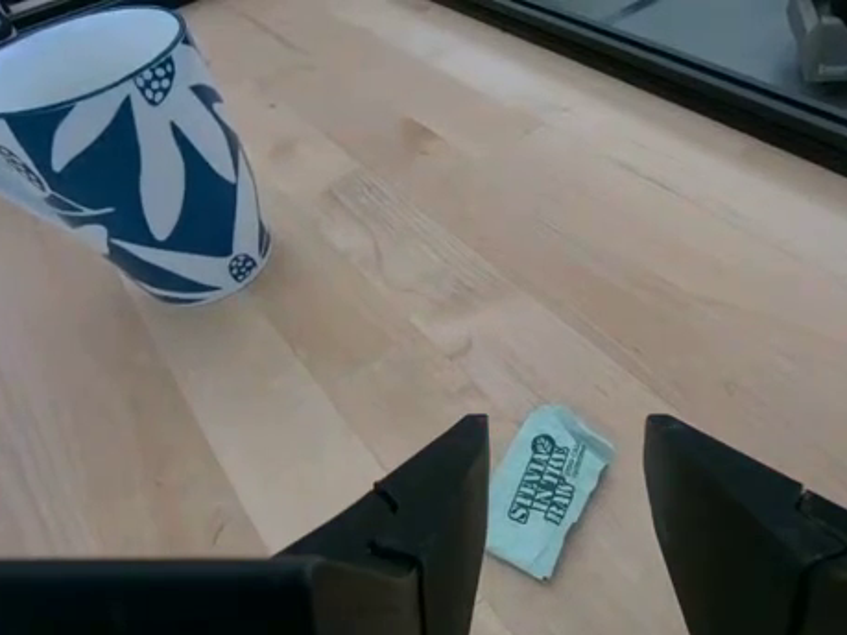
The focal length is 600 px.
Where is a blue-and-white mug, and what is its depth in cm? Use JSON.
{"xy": [124, 150], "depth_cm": 21.0}
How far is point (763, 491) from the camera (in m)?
0.074
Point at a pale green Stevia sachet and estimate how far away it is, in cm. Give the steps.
Pixel: (547, 490)
Opposite edges: (504, 561), (577, 418)
Size in the image = sqrt((577 - 504)**2 + (561 - 418)**2) = 161 px
True size ~ 5.5 cm
Depth = focal length * true size / size in the image = 600 * 5.5 / 161 = 20.5 cm
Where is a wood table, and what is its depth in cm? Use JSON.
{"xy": [799, 333], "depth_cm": 22.6}
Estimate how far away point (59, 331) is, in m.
0.277
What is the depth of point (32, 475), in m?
0.226
